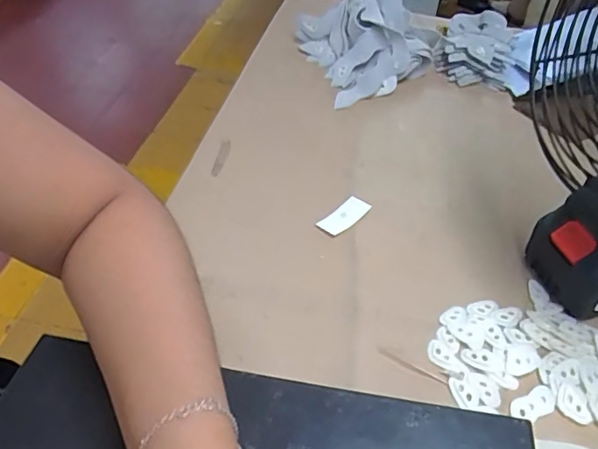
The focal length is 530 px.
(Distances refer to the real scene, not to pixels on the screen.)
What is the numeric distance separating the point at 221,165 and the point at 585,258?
321 mm

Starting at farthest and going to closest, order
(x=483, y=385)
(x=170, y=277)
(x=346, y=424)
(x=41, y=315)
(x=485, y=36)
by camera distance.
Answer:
1. (x=41, y=315)
2. (x=485, y=36)
3. (x=483, y=385)
4. (x=346, y=424)
5. (x=170, y=277)

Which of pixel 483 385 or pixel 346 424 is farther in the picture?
pixel 483 385

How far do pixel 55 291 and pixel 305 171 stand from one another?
107.8cm

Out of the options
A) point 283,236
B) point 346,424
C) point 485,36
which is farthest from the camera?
point 485,36

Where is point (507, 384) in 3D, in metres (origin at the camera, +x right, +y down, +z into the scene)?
(0.141, 0.108, 0.352)

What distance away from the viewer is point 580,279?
0.376 metres

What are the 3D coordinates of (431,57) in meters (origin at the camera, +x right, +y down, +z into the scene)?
(0.164, -0.208, 0.641)

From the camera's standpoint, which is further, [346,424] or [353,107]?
[353,107]

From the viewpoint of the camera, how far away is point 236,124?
21.68 inches

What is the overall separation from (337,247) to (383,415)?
0.161 meters

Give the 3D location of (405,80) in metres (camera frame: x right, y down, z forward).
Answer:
(0.130, -0.176, 0.633)

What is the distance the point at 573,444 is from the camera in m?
0.325

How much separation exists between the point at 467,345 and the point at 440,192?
0.568 feet

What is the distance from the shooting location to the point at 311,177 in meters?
0.508

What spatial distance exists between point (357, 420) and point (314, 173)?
26.3 centimetres

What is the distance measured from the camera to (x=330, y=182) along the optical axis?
1.648 feet

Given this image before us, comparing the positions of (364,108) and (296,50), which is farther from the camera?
(296,50)

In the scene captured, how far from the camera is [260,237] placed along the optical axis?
17.45 inches

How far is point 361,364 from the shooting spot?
0.362 meters

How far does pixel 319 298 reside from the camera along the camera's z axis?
402mm

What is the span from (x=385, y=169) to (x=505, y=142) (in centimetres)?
14.8

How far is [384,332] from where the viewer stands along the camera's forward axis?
15.01 inches
